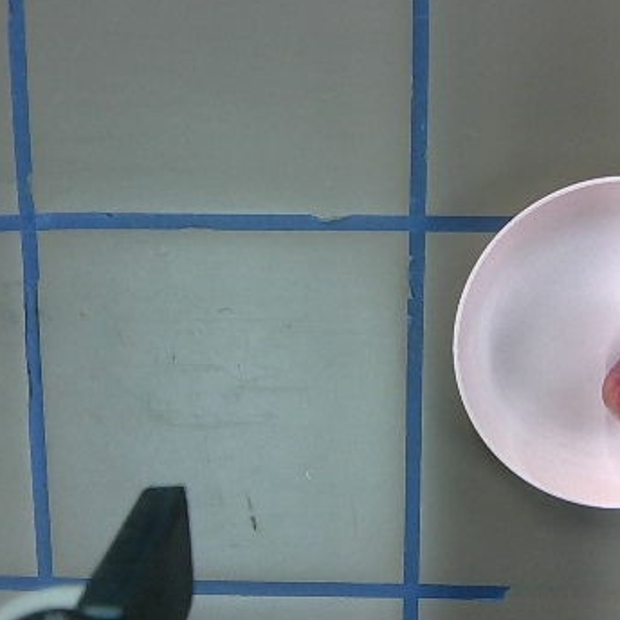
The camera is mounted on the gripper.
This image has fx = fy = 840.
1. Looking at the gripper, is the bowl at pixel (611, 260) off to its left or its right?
right
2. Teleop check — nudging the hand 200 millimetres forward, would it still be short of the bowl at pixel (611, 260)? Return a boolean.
true
